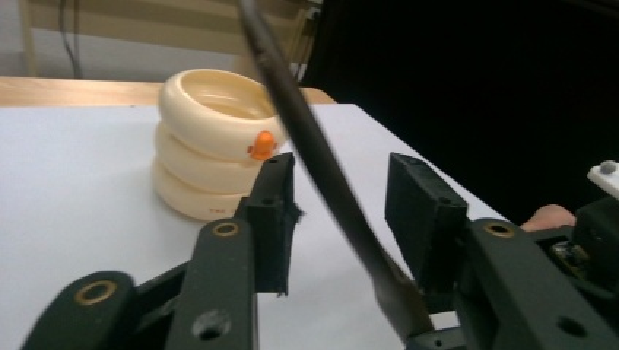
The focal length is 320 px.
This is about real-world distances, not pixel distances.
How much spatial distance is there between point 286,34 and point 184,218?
1686 mm

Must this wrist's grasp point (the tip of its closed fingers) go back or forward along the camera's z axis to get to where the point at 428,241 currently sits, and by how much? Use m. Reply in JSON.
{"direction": "back", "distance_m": 0.031}

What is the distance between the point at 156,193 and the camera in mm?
273

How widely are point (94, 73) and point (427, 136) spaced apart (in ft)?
5.635

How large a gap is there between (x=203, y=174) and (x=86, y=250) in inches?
3.60

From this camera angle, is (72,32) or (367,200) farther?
(72,32)

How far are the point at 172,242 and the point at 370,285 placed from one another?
6.57 inches

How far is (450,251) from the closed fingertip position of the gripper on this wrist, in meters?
0.043

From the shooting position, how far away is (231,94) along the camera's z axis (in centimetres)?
27.8

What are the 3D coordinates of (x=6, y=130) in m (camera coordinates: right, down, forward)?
(-0.259, -0.038, 0.269)

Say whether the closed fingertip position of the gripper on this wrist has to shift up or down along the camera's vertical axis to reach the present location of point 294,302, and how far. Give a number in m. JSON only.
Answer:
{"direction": "down", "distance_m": 0.088}

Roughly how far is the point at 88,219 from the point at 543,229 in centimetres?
30.4

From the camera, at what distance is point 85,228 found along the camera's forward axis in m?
0.225

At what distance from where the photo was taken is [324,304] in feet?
0.805

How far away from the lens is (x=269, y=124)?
0.230m

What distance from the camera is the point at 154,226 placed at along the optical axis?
24.6 centimetres

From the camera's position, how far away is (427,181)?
0.089m

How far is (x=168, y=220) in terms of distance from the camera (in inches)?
10.03

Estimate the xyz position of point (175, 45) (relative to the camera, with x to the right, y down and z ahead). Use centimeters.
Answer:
(-62.2, -60.2, 146.6)

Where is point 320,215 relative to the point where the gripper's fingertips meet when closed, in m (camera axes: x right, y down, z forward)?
(0.002, 0.034, 0.214)

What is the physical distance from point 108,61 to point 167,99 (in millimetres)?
2012

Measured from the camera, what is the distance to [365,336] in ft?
0.774

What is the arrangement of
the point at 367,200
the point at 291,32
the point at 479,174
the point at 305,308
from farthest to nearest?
the point at 291,32
the point at 479,174
the point at 367,200
the point at 305,308

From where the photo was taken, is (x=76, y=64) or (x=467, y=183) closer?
(x=467, y=183)

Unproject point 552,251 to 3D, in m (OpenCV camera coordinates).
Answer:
(0.134, 0.042, 0.174)

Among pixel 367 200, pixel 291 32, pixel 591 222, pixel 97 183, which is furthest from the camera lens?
pixel 291 32

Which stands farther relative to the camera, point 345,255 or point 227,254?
point 345,255
